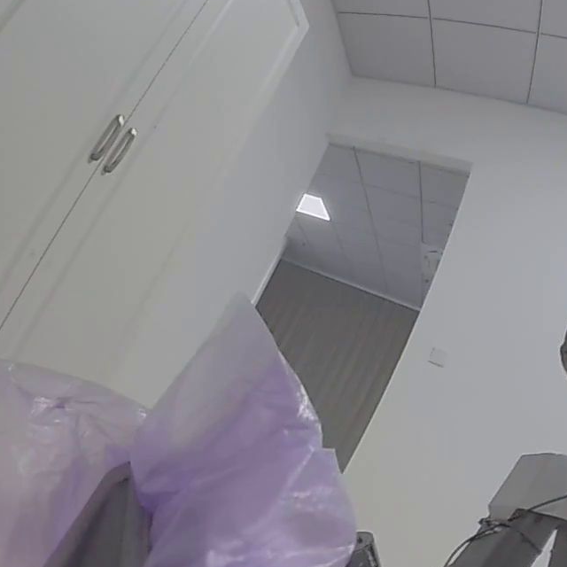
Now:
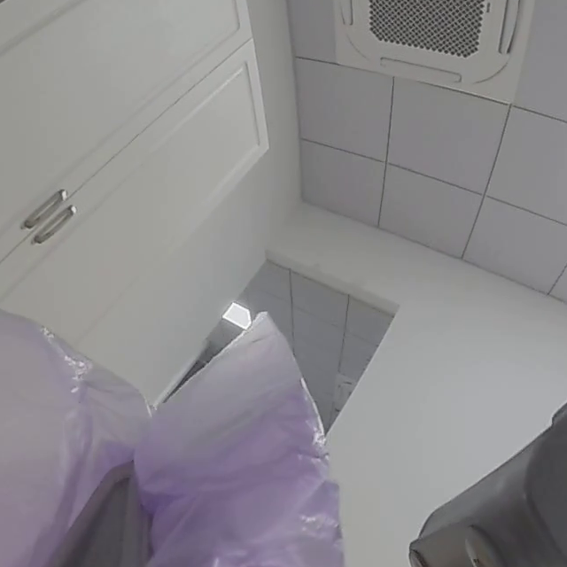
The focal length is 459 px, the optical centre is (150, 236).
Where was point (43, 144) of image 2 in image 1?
[89, 75]
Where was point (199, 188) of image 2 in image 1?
[250, 82]
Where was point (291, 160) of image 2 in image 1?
[331, 37]
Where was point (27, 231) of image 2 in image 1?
[94, 164]
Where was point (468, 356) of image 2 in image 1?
[551, 203]
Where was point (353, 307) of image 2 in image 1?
[425, 174]
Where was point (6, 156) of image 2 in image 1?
[57, 95]
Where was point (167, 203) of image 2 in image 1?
[223, 104]
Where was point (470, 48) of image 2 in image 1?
out of view
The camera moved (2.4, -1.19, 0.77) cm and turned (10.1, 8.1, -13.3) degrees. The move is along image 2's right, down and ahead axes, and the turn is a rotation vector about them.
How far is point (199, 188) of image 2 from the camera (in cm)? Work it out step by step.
In image 1: (250, 82)
Lens distortion: too large to triangulate
Depth by eye ≈ 123.5 cm
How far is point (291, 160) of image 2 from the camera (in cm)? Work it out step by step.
In image 1: (331, 37)
Lens distortion: too large to triangulate
Depth by eye ≈ 282.9 cm
